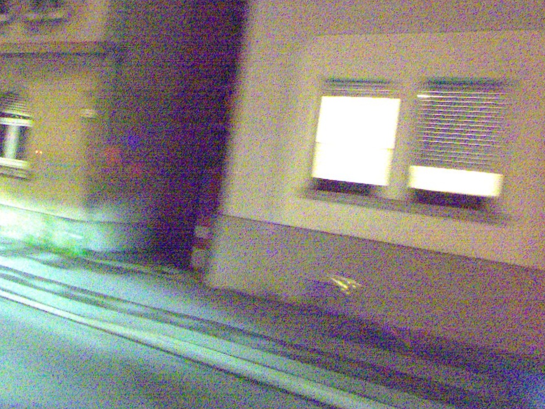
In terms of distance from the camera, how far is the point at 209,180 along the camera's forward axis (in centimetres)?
1462

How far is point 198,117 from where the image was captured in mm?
13114

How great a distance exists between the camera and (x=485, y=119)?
739cm

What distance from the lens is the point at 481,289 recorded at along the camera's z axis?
704cm

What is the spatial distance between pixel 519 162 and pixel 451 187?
34.4 inches

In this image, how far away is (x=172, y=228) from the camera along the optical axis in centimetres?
1250

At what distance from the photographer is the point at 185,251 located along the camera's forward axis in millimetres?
12736

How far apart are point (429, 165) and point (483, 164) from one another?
2.08 ft

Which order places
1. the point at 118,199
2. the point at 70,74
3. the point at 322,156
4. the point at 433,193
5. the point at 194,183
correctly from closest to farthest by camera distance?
the point at 433,193 → the point at 322,156 → the point at 70,74 → the point at 118,199 → the point at 194,183

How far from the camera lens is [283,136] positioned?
8.12 m

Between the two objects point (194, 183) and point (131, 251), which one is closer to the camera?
point (131, 251)

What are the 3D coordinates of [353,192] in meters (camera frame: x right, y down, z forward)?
(1.12, -0.17, 7.95)

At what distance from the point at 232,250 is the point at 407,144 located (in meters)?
2.90

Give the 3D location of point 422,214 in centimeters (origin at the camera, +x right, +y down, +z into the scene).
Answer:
(191, 12, 738)

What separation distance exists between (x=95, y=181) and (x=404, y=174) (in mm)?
5478

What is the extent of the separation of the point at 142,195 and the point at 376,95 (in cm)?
560

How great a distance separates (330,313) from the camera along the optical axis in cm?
764

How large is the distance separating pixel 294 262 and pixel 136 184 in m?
4.64

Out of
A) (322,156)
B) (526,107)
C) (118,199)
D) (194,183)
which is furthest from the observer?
(194,183)

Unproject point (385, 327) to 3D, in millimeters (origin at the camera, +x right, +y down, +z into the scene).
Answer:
(1444, 1552, 7384)

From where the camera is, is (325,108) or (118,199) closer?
(325,108)

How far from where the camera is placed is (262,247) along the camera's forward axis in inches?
319

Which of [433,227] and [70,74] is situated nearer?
[433,227]
